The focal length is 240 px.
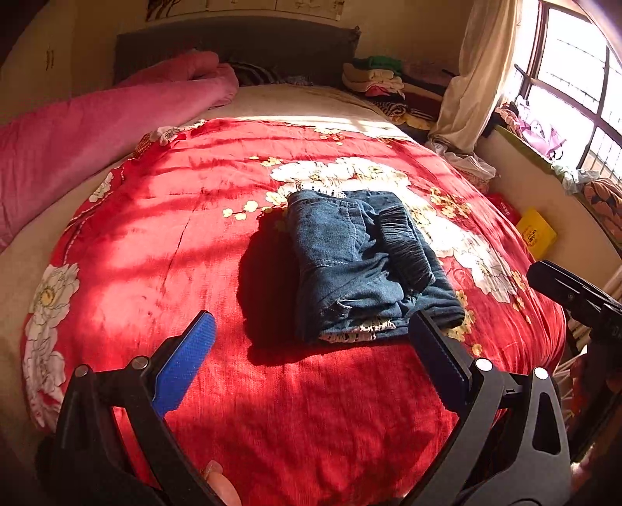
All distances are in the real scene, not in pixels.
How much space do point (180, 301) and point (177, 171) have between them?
0.821ft

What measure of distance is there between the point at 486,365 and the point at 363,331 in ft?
0.458

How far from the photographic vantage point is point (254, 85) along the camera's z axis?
128.4 centimetres

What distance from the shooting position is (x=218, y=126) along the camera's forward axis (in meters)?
0.515

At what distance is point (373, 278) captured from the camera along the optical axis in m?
0.199

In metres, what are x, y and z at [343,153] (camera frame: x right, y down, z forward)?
(0.077, -0.219, 0.520)

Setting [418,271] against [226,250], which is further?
[226,250]

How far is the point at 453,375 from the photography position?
6.4cm

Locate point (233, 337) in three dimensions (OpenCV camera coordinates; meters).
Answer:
(-0.067, 0.077, 0.190)

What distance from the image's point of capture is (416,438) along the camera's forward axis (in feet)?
0.487

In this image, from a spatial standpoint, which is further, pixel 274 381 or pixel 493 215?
pixel 493 215

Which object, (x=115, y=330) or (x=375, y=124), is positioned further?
(x=375, y=124)

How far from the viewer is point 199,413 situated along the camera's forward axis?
140 millimetres

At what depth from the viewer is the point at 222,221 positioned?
0.292 meters

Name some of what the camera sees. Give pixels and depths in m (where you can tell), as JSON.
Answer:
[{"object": "blue denim pants", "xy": [362, 265], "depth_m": 0.198}, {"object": "red floral bedspread", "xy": [194, 241], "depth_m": 0.261}, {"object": "curtain", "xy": [478, 70]}]

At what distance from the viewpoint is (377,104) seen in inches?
55.92

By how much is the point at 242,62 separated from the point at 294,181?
1652 mm

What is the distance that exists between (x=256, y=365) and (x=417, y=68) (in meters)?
2.151
